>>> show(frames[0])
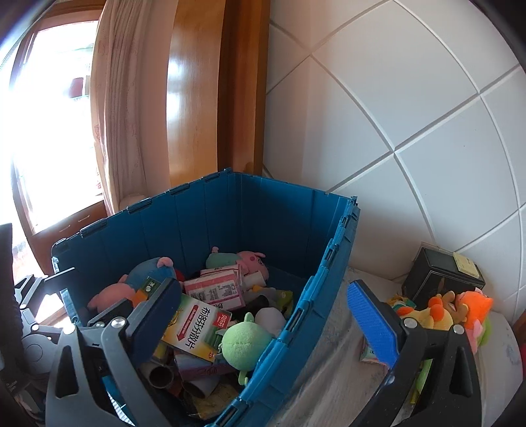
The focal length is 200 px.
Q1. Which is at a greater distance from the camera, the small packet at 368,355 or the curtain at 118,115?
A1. the curtain

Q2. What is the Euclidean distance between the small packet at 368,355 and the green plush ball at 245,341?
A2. 347 millimeters

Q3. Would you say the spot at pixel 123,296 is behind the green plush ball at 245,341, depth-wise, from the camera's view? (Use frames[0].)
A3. yes

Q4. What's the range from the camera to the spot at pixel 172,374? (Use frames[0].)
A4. 218 millimeters

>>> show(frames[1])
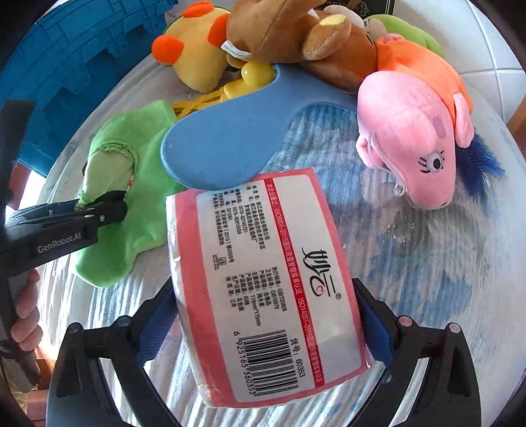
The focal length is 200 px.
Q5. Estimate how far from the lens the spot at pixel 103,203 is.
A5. 132 millimeters

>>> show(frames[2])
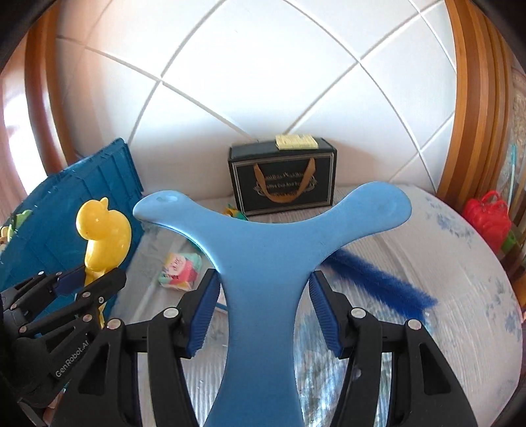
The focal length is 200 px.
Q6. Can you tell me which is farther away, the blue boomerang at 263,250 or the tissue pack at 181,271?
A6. the tissue pack

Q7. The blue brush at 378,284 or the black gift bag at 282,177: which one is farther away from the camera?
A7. the black gift bag

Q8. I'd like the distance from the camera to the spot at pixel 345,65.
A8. 431 millimeters

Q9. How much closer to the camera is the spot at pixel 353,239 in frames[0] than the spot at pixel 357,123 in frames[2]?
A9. 198 millimeters

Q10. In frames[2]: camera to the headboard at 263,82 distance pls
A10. 477 millimeters

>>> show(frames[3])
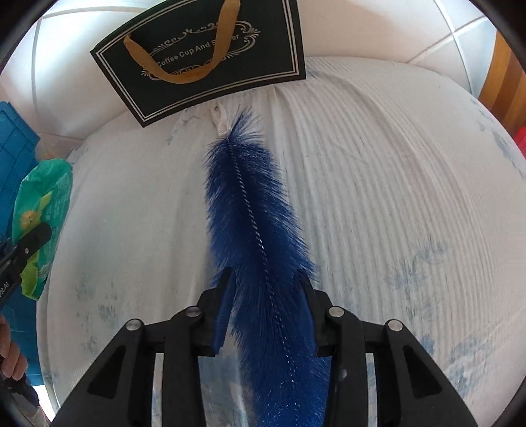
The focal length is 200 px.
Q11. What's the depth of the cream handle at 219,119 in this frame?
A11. 236 millimeters

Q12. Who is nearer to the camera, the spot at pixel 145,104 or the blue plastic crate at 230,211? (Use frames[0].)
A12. the blue plastic crate at 230,211

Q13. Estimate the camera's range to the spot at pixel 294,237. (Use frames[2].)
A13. 126 millimeters

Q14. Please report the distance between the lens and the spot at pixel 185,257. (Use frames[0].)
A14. 527 millimeters

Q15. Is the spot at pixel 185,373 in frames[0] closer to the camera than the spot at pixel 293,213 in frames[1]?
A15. no

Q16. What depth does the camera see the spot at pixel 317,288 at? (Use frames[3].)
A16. 139 millimeters

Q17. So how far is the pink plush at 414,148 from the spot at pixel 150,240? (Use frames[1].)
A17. 208 millimeters

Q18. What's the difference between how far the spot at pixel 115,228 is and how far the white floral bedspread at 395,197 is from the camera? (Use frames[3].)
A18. 50 millimeters

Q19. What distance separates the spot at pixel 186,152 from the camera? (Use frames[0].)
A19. 721 millimeters

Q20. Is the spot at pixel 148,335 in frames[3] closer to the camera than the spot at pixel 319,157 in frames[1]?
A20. yes

